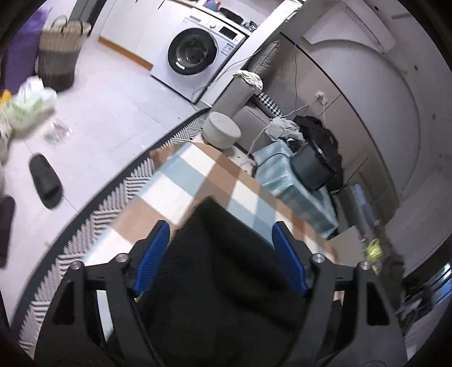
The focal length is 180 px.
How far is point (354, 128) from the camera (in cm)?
227.2
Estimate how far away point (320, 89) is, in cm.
213.1
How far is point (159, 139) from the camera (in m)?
1.294
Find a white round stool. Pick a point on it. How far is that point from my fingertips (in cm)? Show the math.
Where the fingertips would meet: at (219, 224), depth ~ 13.1 cm
White round stool: at (222, 131), depth ~ 157.3 cm
Forward = object depth - fingertip depth = 157.3 - 13.1 = 144.2 cm
Right of the fingertips ~ 2.1 cm
Down from the fingertips ~ -48.1 cm
Total distance = sqrt(forward**2 + right**2 + down**2) = sqrt(144.2**2 + 2.1**2 + (-48.1)**2) = 152.0 cm
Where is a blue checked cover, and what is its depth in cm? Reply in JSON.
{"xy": [297, 183], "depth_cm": 122.6}
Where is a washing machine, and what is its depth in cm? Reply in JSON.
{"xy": [195, 53], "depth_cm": 182.1}
